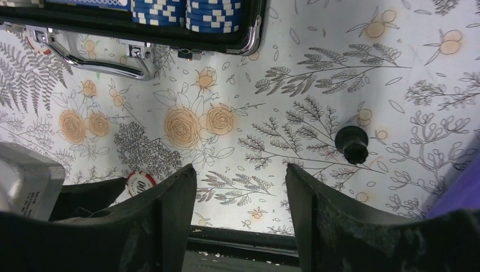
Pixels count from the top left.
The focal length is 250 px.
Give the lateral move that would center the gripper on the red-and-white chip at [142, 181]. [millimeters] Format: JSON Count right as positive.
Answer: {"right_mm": -111}
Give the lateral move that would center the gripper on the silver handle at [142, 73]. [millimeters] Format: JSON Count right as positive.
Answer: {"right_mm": -92}
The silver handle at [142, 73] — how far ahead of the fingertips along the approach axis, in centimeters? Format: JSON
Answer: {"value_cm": 10.9}
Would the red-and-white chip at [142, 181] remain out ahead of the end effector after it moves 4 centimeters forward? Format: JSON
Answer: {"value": true}
